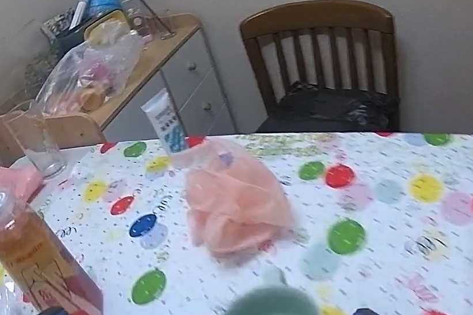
Does moving the orange drink bottle at pixel x=43, y=273 rightward, as the camera sees it, eat into the gap between it and the white tube?
A. yes
B. no
A.

If the lens is focused on the orange drink bottle at pixel x=43, y=273, should I tell the photographer to turn the focus farther or nearer to sharpen the white tube?
A. nearer
B. farther
B.

To bring the orange drink bottle at pixel x=43, y=273 toward the white tube, should the gripper drag it leftward in the image?
A. no
B. yes
A.

